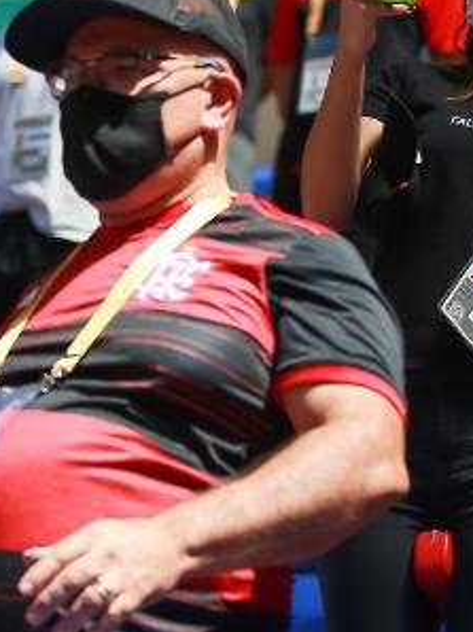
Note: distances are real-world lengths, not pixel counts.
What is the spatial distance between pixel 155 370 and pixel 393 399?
0.71 feet

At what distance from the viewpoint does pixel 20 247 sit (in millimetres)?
10139

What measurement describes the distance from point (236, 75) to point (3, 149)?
18.3 ft

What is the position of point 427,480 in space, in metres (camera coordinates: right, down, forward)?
(0.23, 0.20, 6.00)

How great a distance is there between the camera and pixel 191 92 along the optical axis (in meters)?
4.70

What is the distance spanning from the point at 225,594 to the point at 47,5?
742mm

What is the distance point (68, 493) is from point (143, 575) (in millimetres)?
382

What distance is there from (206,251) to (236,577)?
0.37m

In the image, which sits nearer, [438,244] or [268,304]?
[268,304]

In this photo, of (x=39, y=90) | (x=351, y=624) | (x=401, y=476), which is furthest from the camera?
(x=39, y=90)

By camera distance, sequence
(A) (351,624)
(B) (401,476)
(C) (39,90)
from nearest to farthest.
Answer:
(B) (401,476) < (A) (351,624) < (C) (39,90)

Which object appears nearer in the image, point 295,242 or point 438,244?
point 295,242

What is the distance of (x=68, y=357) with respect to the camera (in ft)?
14.4

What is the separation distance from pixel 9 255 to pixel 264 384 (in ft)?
19.1

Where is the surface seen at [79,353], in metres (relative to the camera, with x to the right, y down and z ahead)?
(-0.14, 0.03, 4.38)

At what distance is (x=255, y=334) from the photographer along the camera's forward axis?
14.3 feet

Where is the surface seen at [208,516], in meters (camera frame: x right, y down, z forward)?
(-0.02, 0.16, 3.95)

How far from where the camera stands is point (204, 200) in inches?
182

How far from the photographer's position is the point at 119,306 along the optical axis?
14.5ft

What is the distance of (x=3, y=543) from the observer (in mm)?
4210

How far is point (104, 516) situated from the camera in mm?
4159

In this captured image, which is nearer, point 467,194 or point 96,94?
point 96,94

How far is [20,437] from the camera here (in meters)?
4.30
